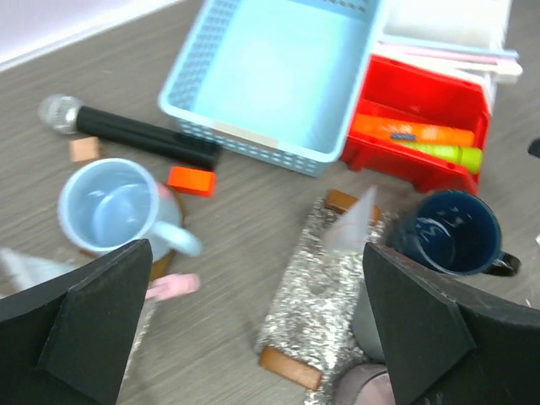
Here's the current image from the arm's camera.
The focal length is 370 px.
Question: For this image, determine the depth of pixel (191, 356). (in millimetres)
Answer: 403 mm

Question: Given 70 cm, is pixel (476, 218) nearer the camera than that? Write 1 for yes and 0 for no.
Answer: 1

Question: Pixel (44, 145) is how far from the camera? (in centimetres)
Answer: 47.5 cm

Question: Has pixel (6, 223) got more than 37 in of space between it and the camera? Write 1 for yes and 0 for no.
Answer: 0

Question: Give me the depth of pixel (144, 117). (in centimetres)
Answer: 49.2 cm

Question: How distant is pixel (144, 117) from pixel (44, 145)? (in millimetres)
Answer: 136 mm

